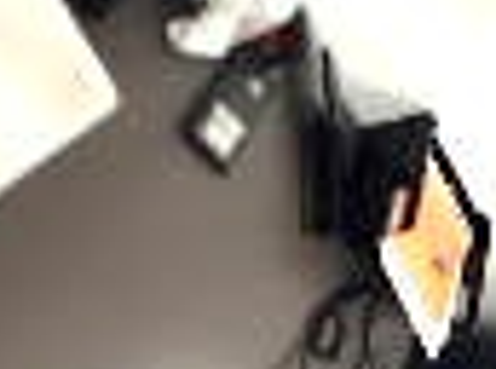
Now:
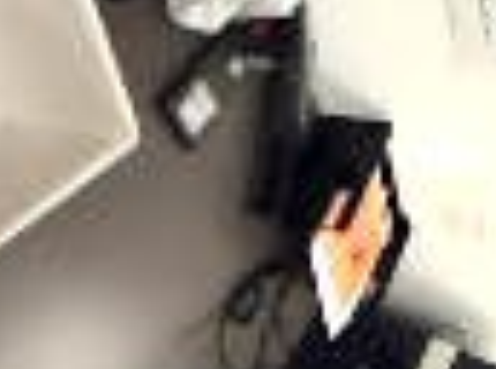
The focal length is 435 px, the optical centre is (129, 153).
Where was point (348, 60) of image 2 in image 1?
[370, 59]
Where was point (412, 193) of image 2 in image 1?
[480, 183]
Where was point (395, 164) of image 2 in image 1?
[450, 153]
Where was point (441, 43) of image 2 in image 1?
[451, 10]
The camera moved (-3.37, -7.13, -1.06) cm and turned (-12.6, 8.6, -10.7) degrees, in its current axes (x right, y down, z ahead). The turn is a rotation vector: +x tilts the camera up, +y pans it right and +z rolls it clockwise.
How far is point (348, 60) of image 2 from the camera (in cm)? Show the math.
Same point in image 1: (370, 59)
Lens distortion: too large to triangulate
Depth by eye ≈ 66.6 cm
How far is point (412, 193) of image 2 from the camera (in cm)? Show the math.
Same point in image 1: (480, 183)
Lens distortion: too large to triangulate
Depth by eye ≈ 77.8 cm
